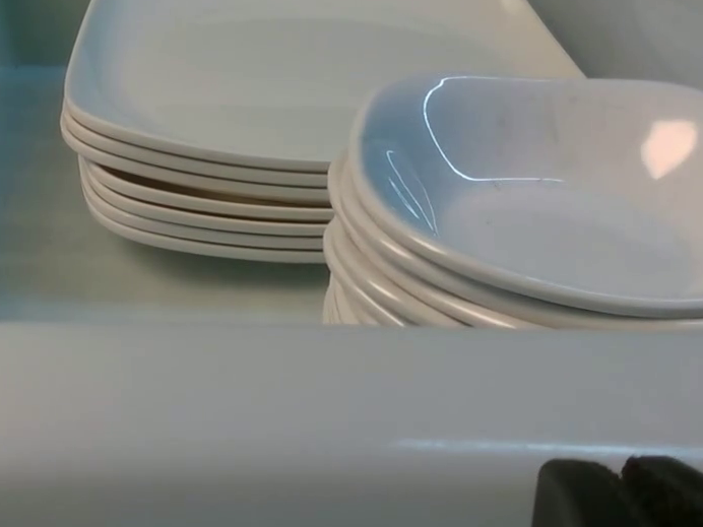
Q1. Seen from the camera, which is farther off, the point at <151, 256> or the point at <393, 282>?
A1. point at <151, 256>

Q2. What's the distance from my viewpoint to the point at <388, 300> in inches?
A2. 8.7

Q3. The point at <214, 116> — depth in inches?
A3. 16.5

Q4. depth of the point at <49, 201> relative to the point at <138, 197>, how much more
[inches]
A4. 3.2

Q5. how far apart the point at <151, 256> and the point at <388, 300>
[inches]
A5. 8.4

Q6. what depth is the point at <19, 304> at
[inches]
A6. 14.6

